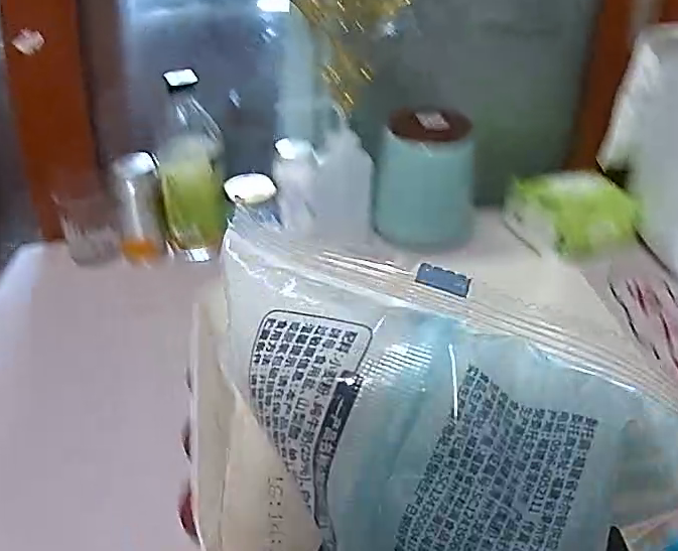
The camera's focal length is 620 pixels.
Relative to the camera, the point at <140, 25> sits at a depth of 63.4 cm.
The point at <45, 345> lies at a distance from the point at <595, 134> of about 68.4 cm.
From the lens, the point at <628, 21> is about 65.9 cm away.
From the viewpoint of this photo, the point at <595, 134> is 73.6 cm away.
